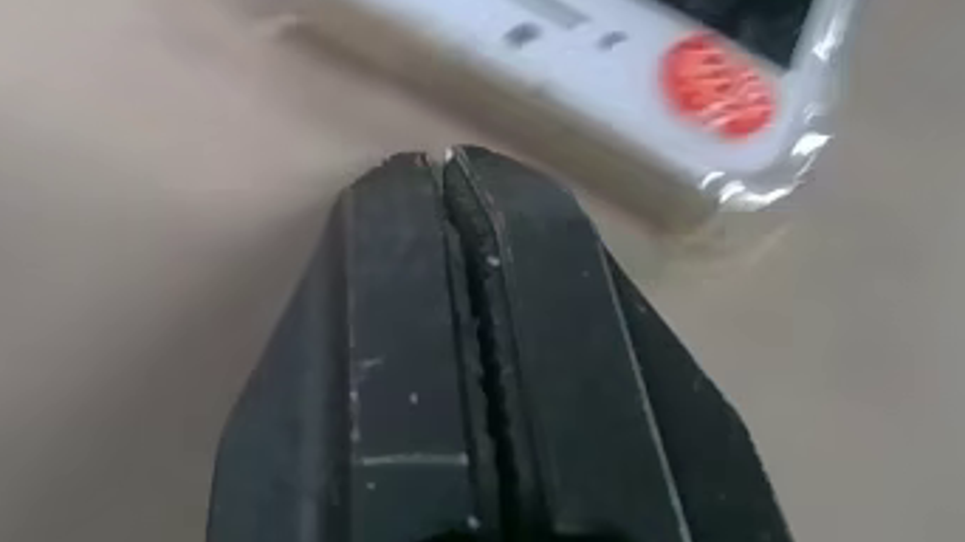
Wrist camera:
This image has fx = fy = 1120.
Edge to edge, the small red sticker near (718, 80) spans 0.012 m.
